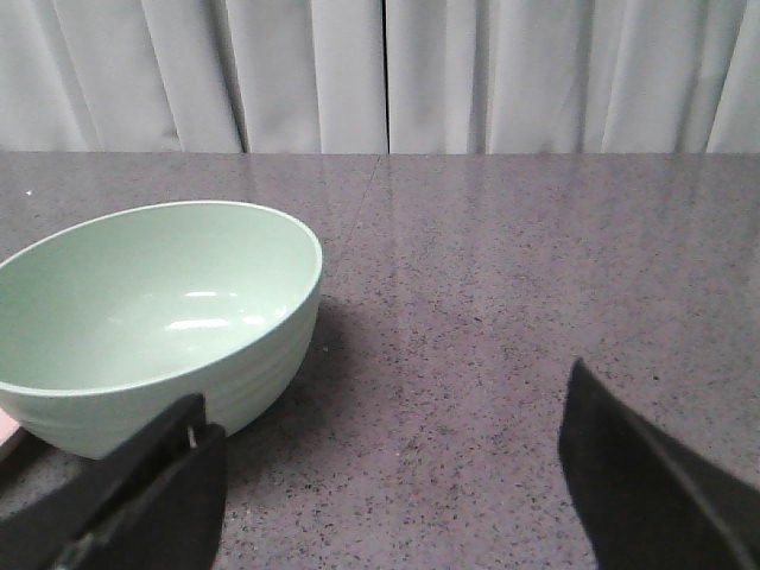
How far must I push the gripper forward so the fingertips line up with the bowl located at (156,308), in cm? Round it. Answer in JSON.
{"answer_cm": 29}

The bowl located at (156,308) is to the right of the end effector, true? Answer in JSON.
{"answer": false}

